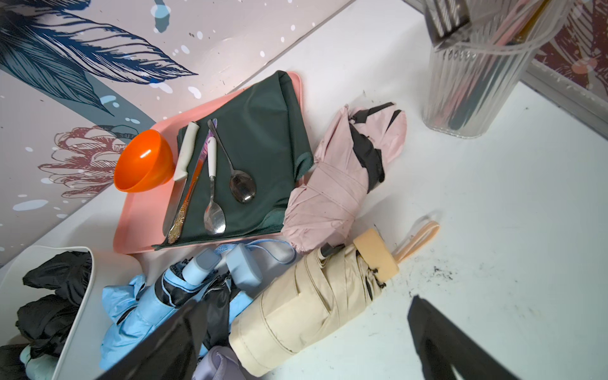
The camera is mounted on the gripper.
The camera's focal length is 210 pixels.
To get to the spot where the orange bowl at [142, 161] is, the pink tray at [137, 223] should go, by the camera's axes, 0.01 m right, 0.11 m up and 0.00 m back.
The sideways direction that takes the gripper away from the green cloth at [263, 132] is right.
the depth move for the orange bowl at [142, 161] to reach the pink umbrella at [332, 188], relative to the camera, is closer
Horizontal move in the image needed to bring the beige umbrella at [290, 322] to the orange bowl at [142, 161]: left.
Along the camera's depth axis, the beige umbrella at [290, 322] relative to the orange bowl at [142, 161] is closer.
